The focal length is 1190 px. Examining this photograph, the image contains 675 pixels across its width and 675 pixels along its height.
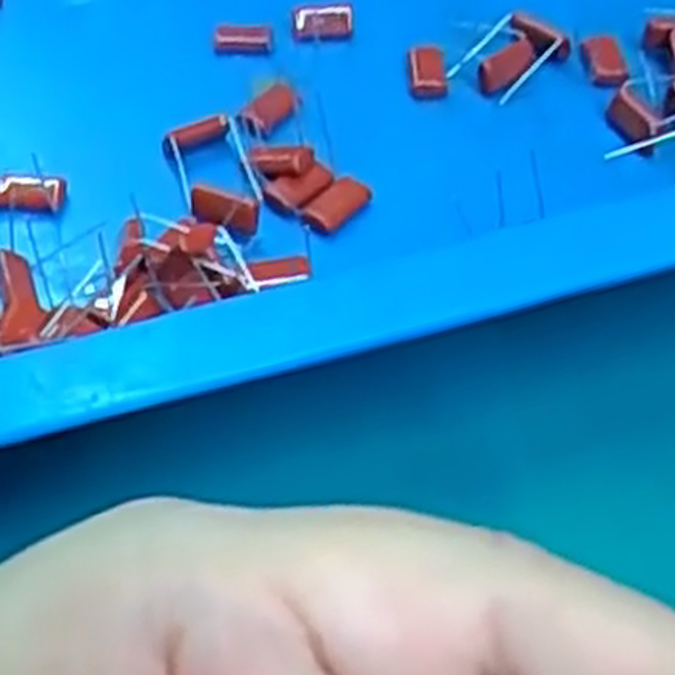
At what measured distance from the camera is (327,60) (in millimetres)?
301

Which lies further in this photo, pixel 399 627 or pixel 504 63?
pixel 504 63

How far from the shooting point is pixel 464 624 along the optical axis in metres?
0.123

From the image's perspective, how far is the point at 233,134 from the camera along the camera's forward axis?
0.914ft

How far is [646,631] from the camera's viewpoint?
0.406 ft

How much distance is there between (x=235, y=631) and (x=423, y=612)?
19mm

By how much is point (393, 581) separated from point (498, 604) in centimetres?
1.1

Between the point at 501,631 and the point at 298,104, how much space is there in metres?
0.184

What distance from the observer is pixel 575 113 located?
0.292m

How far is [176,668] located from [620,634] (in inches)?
1.74

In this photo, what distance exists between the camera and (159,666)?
0.122 meters

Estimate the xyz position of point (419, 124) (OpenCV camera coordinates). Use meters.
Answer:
(0.020, -0.052, 0.289)

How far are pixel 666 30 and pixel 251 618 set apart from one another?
22.6 centimetres

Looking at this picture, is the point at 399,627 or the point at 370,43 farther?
the point at 370,43

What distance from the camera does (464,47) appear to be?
30.1 centimetres

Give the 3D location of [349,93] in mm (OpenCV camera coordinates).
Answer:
(3, -60, 293)

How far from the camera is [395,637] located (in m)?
0.122

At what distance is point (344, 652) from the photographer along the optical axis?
12.2 centimetres

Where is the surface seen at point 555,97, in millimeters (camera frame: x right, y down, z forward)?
(52, -58, 294)
